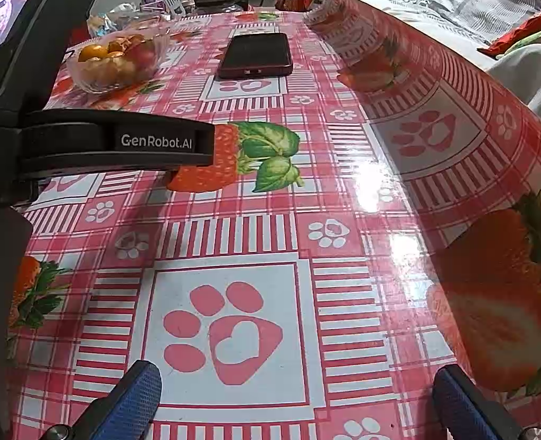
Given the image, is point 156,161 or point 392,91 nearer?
point 156,161

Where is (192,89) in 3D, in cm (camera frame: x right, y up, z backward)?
(-7.5, 12.5, -28.7)

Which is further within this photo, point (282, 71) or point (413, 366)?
point (282, 71)

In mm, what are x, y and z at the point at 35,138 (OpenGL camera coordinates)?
(-64, 25, -70)

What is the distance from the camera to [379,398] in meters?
0.096

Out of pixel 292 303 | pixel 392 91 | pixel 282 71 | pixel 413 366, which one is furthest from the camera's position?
pixel 282 71

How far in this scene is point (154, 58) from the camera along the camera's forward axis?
0.308 metres

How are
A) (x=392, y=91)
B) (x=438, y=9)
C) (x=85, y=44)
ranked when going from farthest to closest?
(x=438, y=9)
(x=85, y=44)
(x=392, y=91)

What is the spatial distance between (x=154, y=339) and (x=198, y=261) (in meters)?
0.041

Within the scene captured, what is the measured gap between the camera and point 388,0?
1.493m

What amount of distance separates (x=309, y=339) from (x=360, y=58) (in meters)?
0.302

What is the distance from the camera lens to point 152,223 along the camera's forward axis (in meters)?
0.163

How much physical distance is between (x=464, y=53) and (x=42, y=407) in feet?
3.672

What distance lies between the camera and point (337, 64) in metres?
0.318

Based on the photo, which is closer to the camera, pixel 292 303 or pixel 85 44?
pixel 292 303

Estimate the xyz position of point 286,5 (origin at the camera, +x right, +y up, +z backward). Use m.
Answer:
(0.081, 1.588, -2.023)

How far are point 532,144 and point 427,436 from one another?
0.435 ft

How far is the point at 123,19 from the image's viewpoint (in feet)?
2.773

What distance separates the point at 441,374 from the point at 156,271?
0.125 m

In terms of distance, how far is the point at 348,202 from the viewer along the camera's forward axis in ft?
0.548

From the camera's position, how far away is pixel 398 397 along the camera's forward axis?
0.096 meters

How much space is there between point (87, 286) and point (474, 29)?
1.837m

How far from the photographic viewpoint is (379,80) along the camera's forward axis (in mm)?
262
